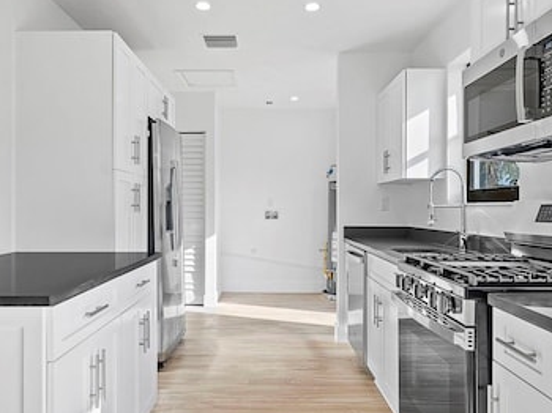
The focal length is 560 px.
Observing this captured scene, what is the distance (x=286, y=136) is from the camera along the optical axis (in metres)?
7.70

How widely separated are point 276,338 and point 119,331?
114 inches

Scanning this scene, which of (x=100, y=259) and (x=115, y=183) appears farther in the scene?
(x=115, y=183)

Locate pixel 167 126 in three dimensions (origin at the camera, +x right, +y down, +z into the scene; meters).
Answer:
(-0.85, -0.62, 4.39)

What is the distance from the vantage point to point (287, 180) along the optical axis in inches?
304

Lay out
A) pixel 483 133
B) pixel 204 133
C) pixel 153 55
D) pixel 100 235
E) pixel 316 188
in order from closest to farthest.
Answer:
pixel 483 133 → pixel 100 235 → pixel 153 55 → pixel 204 133 → pixel 316 188

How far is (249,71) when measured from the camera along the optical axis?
5683 mm

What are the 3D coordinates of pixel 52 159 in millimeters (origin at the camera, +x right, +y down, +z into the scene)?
(-1298, -270, 3249)

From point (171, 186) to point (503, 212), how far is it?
240cm

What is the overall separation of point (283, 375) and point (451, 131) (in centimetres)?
210

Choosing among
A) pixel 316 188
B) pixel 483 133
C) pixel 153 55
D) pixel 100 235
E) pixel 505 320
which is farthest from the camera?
pixel 316 188

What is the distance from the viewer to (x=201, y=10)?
3971 millimetres

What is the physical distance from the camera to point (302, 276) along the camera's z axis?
7.74 metres

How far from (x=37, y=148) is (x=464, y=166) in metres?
2.76

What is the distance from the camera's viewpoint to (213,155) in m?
6.57

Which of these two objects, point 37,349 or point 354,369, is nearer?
point 37,349

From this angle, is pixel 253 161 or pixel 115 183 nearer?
pixel 115 183

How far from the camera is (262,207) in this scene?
7.70 meters

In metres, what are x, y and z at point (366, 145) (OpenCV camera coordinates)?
(0.80, -0.54, 5.03)

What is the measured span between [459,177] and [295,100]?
3.70 metres

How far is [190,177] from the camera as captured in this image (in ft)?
22.0

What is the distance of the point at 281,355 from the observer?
4490mm

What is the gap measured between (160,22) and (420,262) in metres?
2.88
